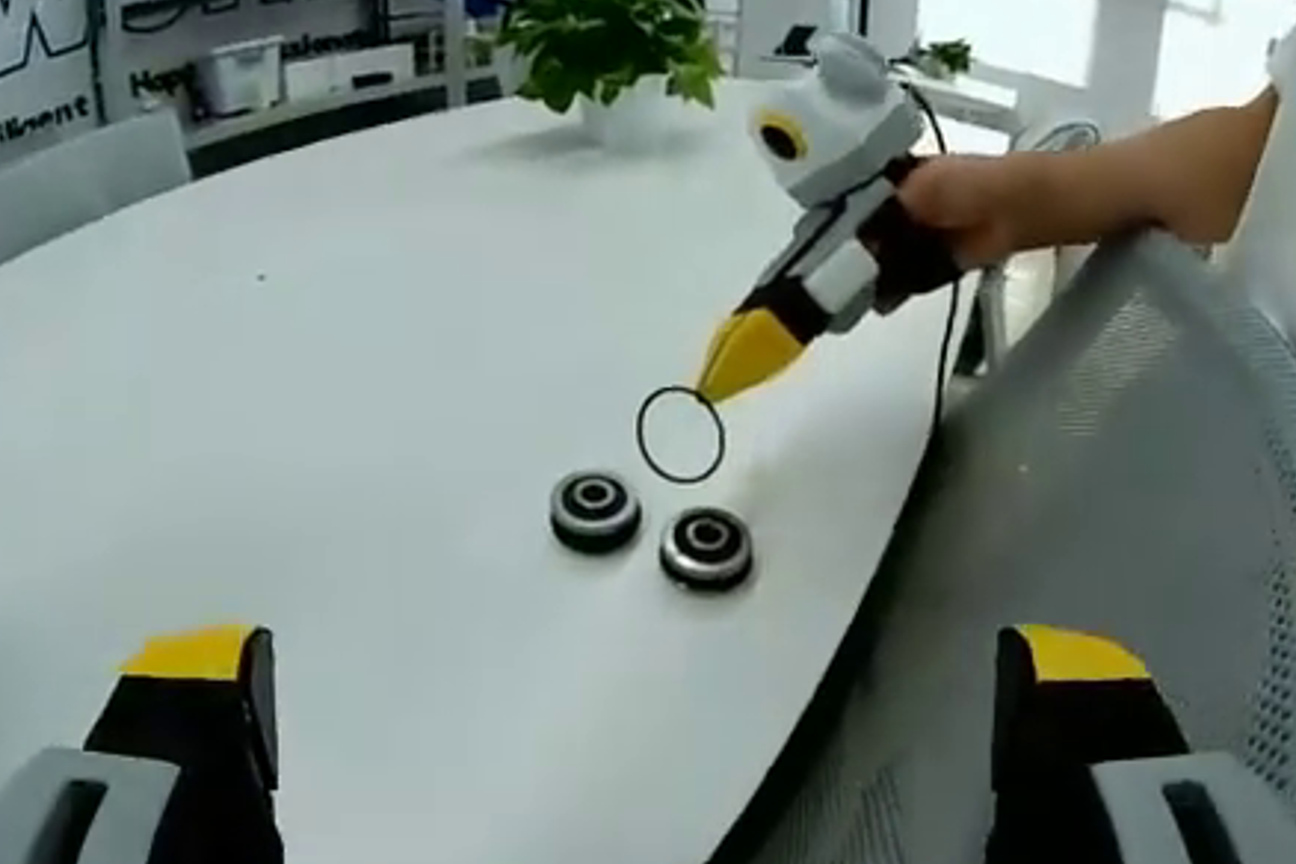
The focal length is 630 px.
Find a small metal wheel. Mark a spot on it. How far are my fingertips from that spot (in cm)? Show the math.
Where the fingertips would meet: at (676, 650), depth ≈ 11.6 cm
Small metal wheel: at (596, 504), depth ≈ 29.1 cm
Forward = object depth - fingertip depth = 29.1 - 11.6 = 17.5 cm
Right of the fingertips ≈ -3.3 cm
Down from the fingertips ≈ 1.2 cm
Distance = √(forward² + right² + down²) = √(17.5² + (-3.3)² + 1.2²) = 17.8 cm
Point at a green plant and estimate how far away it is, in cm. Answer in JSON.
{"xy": [590, 42], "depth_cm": 87.8}
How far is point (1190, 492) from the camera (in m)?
0.17
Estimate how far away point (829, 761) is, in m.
0.21
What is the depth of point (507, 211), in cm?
71.1
